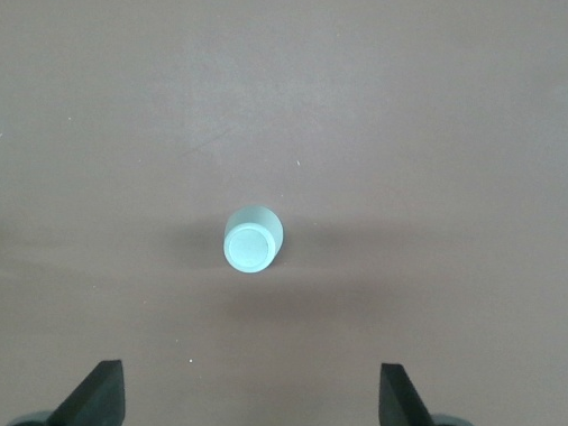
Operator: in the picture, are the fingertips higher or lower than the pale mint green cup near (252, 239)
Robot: lower
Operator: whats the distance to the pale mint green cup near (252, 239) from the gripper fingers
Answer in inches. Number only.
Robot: 12.1
